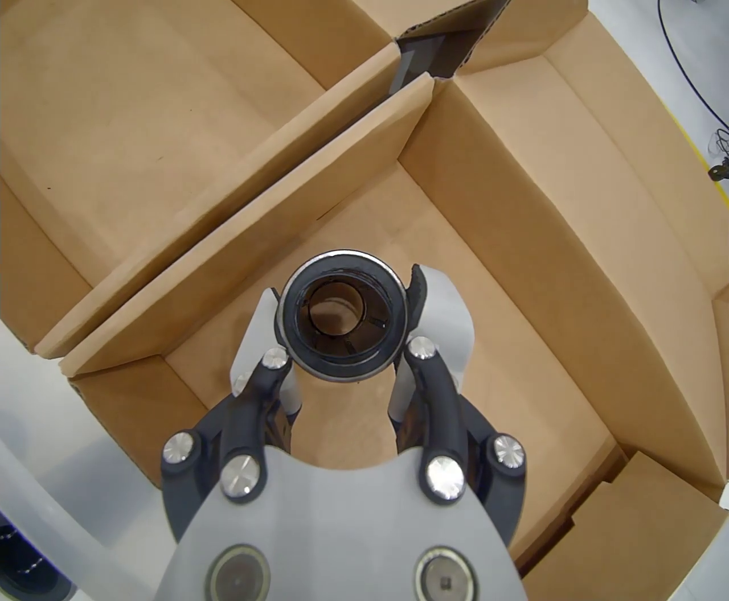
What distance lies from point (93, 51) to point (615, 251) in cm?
36.2

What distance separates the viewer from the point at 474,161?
0.147 meters

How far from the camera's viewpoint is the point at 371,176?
7.30 inches

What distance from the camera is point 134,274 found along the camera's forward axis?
11.0cm

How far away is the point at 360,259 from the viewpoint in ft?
0.350

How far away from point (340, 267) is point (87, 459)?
0.685 ft

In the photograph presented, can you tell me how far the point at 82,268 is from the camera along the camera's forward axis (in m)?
0.162

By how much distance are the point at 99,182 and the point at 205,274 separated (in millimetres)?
122

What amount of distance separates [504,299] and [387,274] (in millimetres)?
131

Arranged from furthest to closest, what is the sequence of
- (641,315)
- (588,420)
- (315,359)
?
(588,420) → (641,315) → (315,359)

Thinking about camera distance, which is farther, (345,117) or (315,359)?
(345,117)

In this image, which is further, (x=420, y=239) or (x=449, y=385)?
(x=420, y=239)

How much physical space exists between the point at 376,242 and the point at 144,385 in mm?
155

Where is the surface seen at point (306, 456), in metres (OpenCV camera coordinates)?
(-0.030, 0.105, 0.172)

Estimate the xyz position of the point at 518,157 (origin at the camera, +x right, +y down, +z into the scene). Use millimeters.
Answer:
(82, -66, 130)

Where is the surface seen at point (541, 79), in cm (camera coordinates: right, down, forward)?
(14.7, -16.5, 19.7)

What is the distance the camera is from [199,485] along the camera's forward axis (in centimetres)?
6.3

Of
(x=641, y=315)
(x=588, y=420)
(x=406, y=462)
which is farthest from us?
(x=588, y=420)

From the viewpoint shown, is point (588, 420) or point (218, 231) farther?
point (588, 420)

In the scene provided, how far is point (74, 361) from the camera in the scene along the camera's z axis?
0.104 meters

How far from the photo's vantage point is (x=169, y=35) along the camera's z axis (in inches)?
6.93

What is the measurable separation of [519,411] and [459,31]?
9.32 inches

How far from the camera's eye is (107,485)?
163 millimetres
